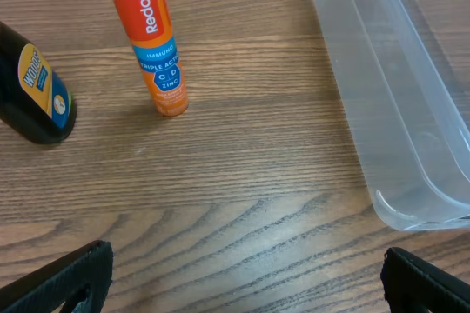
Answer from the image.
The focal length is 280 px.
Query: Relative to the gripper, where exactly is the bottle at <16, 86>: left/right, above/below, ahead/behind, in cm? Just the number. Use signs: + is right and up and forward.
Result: [-13.5, 3.8, 9.4]
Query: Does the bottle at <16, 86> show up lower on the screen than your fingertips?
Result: no
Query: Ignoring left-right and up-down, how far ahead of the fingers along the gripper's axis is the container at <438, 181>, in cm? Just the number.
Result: 5.1
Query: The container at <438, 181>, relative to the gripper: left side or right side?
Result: right
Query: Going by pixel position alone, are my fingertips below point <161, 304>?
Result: no
